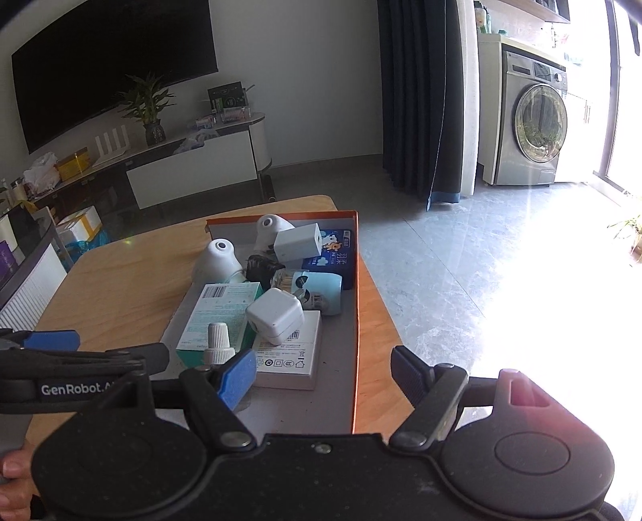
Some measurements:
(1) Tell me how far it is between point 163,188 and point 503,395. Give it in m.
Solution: That's roughly 1.400 meters.
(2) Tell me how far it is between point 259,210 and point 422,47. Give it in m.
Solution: That's roughly 1.003 meters.
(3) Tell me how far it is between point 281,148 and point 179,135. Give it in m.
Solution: That's roughly 0.592 meters.
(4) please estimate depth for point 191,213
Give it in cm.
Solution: Somewhere near 145.1 centimeters.
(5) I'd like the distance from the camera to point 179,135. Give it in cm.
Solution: Somewhere near 121.2 centimeters.
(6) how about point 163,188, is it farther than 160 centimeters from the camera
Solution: nope
